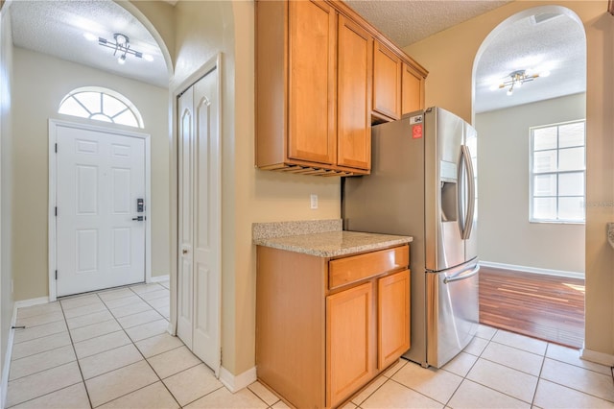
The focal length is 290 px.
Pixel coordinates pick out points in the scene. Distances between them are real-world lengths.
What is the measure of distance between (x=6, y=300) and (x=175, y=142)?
1782 millimetres

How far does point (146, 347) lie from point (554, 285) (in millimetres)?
5144

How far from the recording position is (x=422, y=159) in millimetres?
2055

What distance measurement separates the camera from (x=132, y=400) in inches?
67.2

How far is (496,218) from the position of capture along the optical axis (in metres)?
5.25

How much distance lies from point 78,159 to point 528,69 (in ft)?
19.4

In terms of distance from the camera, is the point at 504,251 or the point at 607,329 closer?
the point at 607,329

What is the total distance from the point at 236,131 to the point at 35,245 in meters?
3.23

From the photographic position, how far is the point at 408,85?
9.20ft

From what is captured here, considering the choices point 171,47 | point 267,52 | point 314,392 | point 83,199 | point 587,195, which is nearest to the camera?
point 314,392

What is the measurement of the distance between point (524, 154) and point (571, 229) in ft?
4.63

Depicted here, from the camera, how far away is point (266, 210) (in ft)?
6.48

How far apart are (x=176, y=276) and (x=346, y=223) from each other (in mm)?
1589

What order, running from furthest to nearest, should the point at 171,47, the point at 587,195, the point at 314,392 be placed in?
the point at 171,47, the point at 587,195, the point at 314,392

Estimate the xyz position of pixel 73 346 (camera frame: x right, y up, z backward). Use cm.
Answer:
(-192, -116, -235)

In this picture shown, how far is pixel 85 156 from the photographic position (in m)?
3.66

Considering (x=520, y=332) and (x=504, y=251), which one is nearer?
(x=520, y=332)

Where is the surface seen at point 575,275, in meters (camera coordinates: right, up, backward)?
(4.20, -1.10, -4.48)

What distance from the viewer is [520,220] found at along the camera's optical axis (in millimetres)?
5000

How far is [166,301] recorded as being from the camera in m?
3.40

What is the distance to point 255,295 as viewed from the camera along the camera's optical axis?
193cm

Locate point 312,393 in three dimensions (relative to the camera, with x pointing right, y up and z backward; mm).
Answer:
(28, -1013, -1536)

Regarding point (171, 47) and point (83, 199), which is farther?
point (83, 199)
